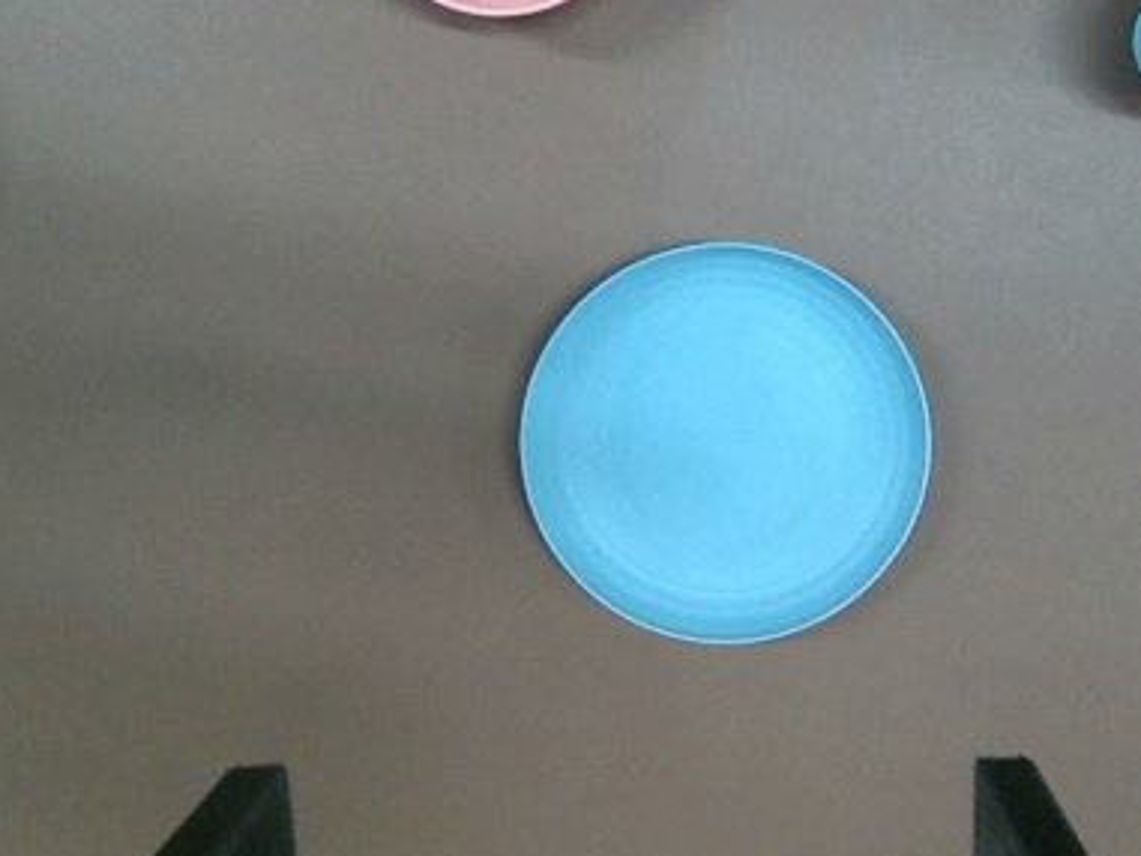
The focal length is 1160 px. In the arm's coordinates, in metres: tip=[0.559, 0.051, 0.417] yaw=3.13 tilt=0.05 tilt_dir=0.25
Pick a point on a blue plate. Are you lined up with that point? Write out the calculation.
Blue plate: at (723, 417)
Where the gripper would land: (722, 366)
Gap right in the image ≈ 0.000 m
Gap up in the image ≈ -0.026 m
Image right, in the arm's axes = (cos(yaw), sin(yaw)) = (cos(3.13), sin(3.13)) = (-1.000, 0.012)
Image up, in the arm's axes = (-sin(yaw), cos(yaw)) = (-0.012, -1.000)
Move = gap right × image right + gap up × image up = 0.000 × (-1.000, 0.012) + (-0.026) × (-0.012, -1.000) = (0.000, 0.026) m
New position = tip + move = (0.559, 0.051) + (0.000, 0.026) = (0.559, 0.077) m
Length of the move = √(0.000² + 0.026²) = 0.026 m
Lined up (within 0.02 m)? 0.026 ≥ 0.02, so no
